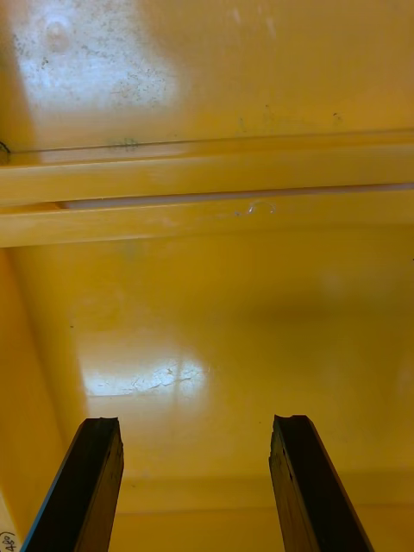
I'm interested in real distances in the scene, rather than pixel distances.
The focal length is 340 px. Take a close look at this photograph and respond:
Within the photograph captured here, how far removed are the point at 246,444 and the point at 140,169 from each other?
0.235 metres

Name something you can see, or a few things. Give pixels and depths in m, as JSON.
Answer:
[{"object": "yellow bin", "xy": [216, 328], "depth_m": 0.233}]

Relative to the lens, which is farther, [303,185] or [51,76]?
[51,76]

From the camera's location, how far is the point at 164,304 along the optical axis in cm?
22.7

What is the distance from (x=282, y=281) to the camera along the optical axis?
22.0cm

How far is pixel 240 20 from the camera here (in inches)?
6.69

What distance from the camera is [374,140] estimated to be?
184mm

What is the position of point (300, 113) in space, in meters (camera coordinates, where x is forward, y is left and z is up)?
(0.185, -0.056, 0.085)

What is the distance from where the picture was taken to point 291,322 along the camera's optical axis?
0.231m

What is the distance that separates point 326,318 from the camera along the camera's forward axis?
9.02 inches

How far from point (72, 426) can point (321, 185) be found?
0.839 ft

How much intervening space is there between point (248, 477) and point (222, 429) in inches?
2.28

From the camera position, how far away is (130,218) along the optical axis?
5.59 inches

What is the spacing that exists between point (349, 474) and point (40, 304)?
0.283m

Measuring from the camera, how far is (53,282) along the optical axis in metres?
0.223

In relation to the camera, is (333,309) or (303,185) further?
(333,309)

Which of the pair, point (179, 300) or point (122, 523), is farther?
point (122, 523)

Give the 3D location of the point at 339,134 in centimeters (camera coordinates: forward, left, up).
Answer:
(18.8, -7.8, 7.4)
